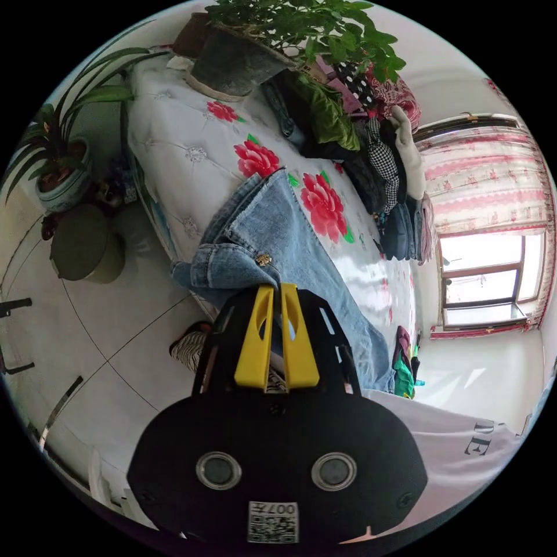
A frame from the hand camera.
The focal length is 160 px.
In this image, the surface at (136,232) is behind the surface at (183,241) by roughly 44.6cm.
In this image, the surface at (177,347) is behind the surface at (374,183) by roughly 18.4cm.
In this image, the surface at (402,275) is behind the surface at (317,380) by roughly 107.5cm.
The distance from the camera to the surface at (326,342) is 7.7cm.
